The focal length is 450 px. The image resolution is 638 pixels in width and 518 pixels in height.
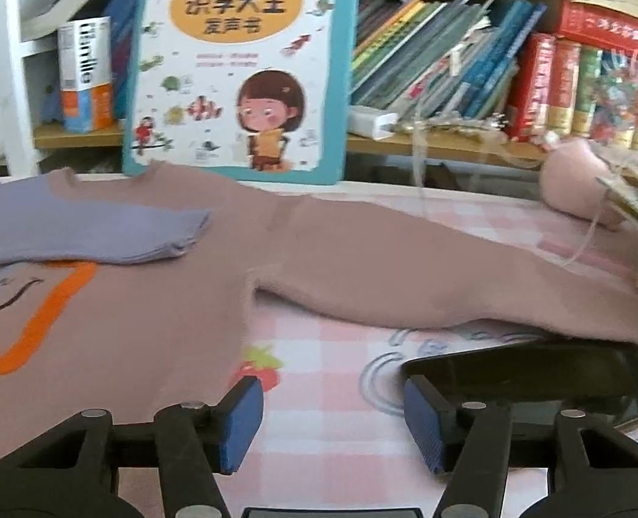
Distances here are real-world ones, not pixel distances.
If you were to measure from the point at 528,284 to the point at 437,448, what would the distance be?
234mm

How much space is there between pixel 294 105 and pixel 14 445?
386 millimetres

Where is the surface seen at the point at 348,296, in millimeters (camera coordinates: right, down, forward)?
(18, 23, 274)

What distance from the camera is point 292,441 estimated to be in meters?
0.191

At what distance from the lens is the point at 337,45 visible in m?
0.424

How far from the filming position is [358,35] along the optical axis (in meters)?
0.476

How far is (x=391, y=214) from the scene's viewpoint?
358mm

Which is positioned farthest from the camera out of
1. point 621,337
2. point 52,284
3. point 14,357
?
point 52,284

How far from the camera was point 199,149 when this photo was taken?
456 millimetres

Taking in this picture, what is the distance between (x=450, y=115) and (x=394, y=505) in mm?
449

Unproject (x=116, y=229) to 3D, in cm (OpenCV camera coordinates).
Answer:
(-16.2, -2.5, 33.5)

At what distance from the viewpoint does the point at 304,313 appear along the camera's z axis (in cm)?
27.2

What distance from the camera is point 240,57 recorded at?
0.432 metres

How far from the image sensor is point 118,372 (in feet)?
0.686

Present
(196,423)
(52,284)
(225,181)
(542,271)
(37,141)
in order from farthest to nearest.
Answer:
(37,141) → (225,181) → (542,271) → (52,284) → (196,423)

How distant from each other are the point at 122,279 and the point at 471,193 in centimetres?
35.1

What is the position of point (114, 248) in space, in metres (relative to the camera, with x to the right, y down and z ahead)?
(-0.150, -0.009, 0.309)

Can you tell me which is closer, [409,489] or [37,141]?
[409,489]

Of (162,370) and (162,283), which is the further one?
(162,283)

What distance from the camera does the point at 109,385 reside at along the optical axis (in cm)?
20.0

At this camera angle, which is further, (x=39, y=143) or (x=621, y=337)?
(x=39, y=143)

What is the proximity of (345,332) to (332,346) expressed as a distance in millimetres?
14

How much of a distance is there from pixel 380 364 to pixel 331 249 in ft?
0.352
